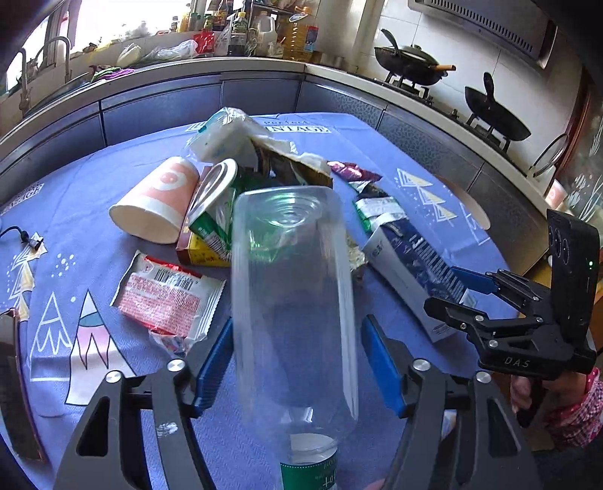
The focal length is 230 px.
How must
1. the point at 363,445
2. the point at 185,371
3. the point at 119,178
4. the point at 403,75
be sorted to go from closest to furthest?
the point at 185,371, the point at 363,445, the point at 119,178, the point at 403,75

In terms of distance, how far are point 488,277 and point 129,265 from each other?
0.339 meters

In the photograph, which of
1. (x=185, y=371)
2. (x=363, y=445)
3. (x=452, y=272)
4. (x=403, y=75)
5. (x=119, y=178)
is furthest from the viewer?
(x=403, y=75)

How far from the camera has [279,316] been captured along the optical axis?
0.106 metres

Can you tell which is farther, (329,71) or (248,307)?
(329,71)

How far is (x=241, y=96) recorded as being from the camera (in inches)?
24.76

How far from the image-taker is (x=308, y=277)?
112 mm

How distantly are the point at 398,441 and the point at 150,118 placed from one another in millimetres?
792

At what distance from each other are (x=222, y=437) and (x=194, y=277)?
123 mm

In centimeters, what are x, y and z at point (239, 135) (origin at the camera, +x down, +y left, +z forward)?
(-12.0, 5.6, 19.4)

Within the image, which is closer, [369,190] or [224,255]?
[224,255]

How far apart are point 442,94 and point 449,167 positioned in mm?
611

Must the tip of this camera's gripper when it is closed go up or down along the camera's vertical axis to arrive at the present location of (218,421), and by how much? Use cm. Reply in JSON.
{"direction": "down", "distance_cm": 7.5}

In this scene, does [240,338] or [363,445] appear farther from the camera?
[363,445]

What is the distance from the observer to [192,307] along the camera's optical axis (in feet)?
0.513

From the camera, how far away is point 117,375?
60 millimetres

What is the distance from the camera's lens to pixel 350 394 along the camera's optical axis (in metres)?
0.090

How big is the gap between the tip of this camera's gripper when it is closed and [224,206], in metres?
0.089

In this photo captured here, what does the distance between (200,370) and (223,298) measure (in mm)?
105

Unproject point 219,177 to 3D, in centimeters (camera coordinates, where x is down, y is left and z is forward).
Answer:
(-6.0, 5.7, 15.5)

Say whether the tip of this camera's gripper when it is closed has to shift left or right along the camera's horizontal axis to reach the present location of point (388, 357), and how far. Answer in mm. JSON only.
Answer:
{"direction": "right", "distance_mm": 36}

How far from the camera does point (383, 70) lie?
88.2 cm

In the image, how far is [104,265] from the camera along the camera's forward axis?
0.164 metres

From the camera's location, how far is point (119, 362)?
12.5cm

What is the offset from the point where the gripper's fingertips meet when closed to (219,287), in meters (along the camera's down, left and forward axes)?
(-0.013, 0.063, 0.047)

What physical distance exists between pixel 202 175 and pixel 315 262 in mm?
177

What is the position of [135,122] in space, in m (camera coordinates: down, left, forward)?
(-0.369, 0.438, 0.424)
